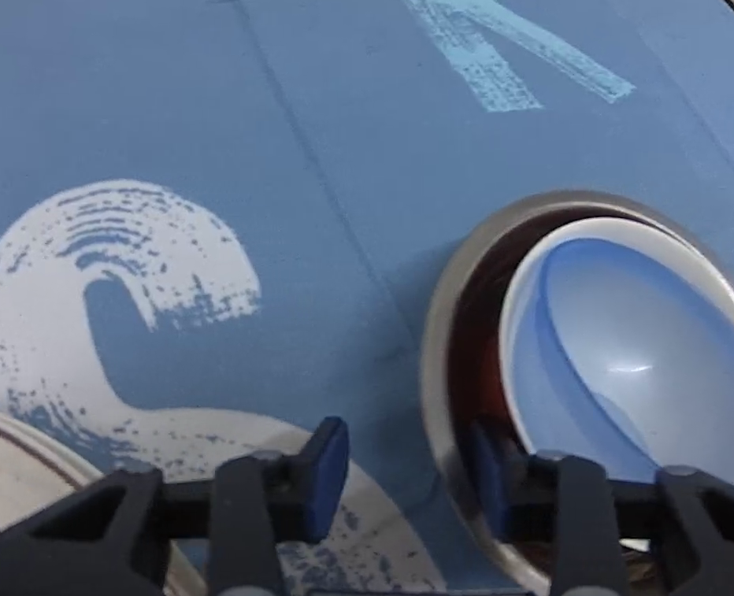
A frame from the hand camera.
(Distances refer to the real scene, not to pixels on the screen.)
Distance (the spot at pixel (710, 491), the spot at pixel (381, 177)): 18.2 cm
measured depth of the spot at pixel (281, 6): 27.0 cm
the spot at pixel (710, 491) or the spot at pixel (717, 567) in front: the spot at pixel (717, 567)
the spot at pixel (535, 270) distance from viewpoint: 16.0 cm
